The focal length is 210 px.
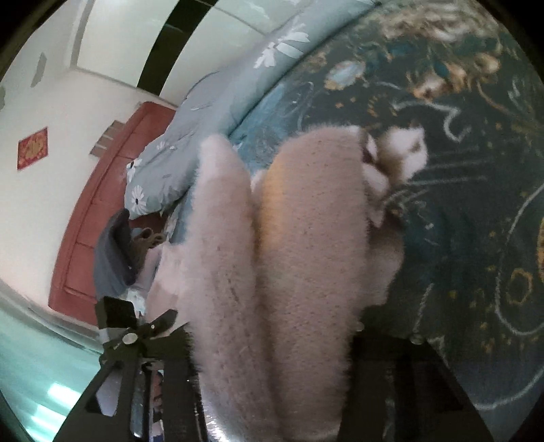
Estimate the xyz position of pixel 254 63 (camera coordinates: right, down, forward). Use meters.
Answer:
(-0.047, -0.511, 0.472)

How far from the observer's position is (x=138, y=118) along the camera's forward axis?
49.95 inches

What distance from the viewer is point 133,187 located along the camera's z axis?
934 millimetres

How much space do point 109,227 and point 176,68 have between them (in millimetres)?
1761

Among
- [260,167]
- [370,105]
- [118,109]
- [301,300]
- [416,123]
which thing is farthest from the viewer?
[118,109]

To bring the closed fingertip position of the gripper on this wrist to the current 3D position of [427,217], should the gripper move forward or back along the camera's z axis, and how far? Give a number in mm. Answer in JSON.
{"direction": "back", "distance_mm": 35}

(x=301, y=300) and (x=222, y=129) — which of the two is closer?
(x=301, y=300)

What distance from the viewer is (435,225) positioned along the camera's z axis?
0.291 feet

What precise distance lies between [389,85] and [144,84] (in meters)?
2.29

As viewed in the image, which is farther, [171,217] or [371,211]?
[171,217]

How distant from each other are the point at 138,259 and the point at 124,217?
126mm

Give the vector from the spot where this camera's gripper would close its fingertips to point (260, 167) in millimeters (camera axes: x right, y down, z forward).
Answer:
(-16, -136, 176)

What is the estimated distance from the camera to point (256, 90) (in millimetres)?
433

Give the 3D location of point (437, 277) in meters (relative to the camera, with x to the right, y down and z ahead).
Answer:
(0.086, 0.022, 0.080)

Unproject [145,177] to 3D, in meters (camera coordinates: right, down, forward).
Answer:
(-0.636, -0.287, 0.911)

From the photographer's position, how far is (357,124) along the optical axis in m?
0.16

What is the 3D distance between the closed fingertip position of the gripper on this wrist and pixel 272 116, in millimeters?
336

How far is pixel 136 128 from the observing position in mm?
1233

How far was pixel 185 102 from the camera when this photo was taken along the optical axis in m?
1.16

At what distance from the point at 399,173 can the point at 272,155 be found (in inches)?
7.97

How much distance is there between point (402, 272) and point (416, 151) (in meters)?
0.08

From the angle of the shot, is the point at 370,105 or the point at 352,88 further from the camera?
the point at 352,88

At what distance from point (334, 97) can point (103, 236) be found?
0.61 metres

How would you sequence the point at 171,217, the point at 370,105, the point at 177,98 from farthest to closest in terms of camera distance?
the point at 177,98 → the point at 171,217 → the point at 370,105

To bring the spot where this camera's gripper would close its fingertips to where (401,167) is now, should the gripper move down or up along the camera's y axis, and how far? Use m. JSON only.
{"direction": "up", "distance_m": 0.082}

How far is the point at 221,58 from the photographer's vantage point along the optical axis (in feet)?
4.12

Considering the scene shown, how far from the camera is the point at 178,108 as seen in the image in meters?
1.24
